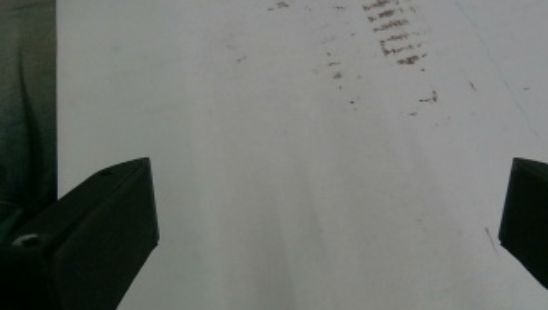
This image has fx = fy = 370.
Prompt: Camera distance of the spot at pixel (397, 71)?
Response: about 25.4 cm

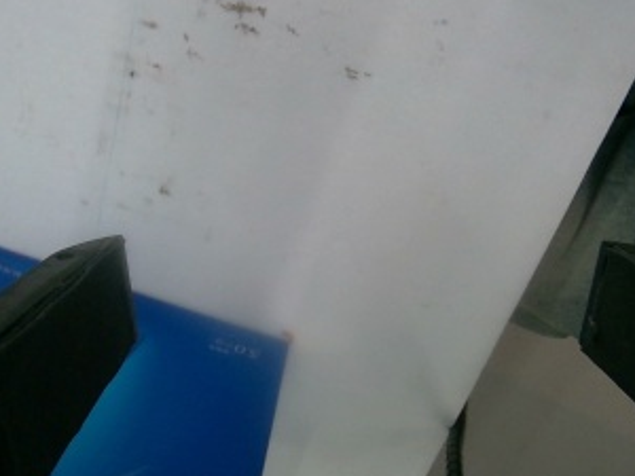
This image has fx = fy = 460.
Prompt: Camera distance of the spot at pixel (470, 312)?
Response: about 32.8 cm

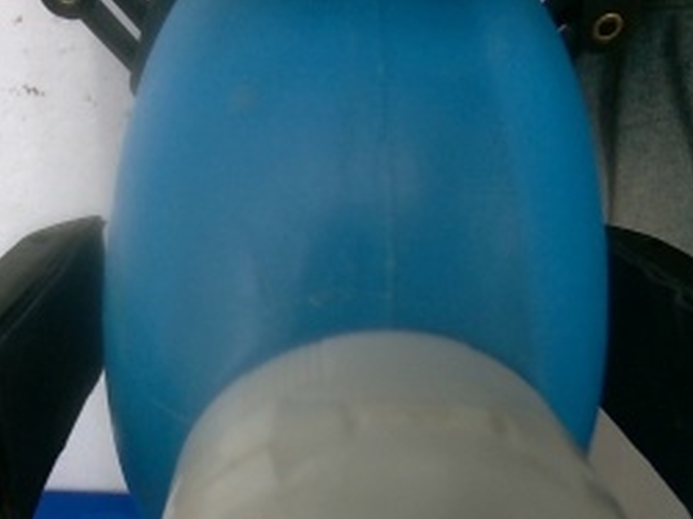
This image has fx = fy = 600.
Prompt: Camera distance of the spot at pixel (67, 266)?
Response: about 8.3 cm

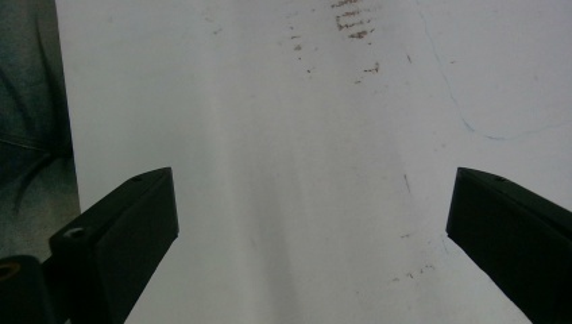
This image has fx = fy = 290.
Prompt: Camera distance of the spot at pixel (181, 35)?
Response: about 23.9 cm

